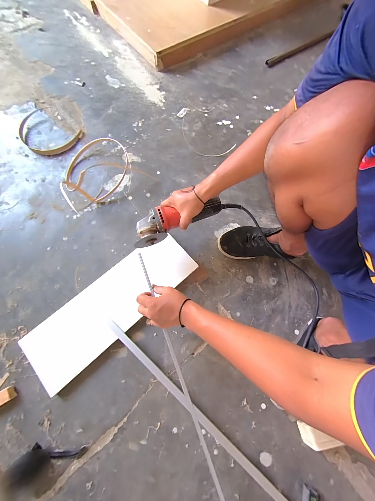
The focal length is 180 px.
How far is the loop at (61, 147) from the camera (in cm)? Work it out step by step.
Opposite edges: (21, 122), (71, 148)
Actual size ≈ 22.0 cm
Size in pixels = √((71 - 21)² + (148 - 122)²) = 56 px
Distance from the camera = focal length · actual size / size in pixels = 180 · 22.0 / 56 = 70.7 cm
